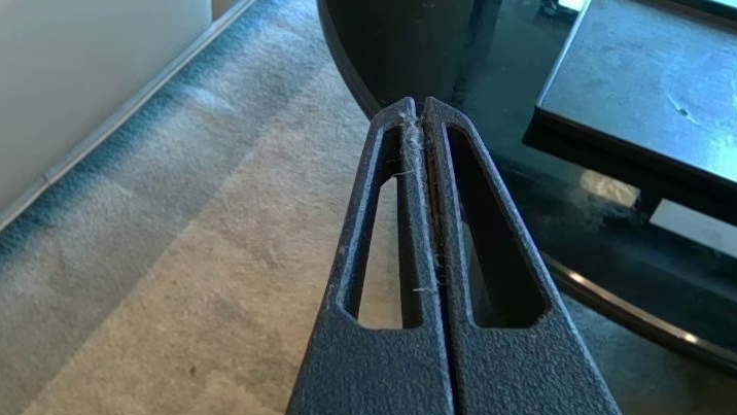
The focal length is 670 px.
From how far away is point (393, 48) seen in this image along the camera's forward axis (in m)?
0.595

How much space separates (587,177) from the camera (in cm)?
51.6

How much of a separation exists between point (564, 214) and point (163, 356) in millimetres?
587

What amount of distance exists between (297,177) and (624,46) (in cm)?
58.9

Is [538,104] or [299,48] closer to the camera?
[538,104]

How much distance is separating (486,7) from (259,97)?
2.033ft

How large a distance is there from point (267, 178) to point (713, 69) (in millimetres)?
672

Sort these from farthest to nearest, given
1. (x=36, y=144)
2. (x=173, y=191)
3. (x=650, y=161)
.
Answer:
(x=173, y=191) > (x=36, y=144) > (x=650, y=161)

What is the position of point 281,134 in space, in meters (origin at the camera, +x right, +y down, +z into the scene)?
(-0.147, -0.123, 1.130)

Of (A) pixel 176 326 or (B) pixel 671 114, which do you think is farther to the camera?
(A) pixel 176 326

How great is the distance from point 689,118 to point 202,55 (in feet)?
3.026

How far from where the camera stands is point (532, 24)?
0.635m

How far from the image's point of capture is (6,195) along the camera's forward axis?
2.624ft

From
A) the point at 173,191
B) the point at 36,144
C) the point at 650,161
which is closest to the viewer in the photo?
the point at 650,161

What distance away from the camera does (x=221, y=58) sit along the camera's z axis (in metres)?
1.239

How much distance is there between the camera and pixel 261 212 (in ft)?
3.376

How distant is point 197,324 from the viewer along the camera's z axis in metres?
0.905

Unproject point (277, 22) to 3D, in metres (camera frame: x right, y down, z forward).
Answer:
(-0.181, -0.366, 1.313)

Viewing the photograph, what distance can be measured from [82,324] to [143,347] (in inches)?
3.58

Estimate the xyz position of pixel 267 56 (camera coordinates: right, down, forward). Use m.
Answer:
(-0.191, -0.284, 1.251)

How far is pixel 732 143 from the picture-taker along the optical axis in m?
0.541

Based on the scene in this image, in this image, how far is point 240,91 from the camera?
118.8cm

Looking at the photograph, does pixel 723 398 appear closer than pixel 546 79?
No
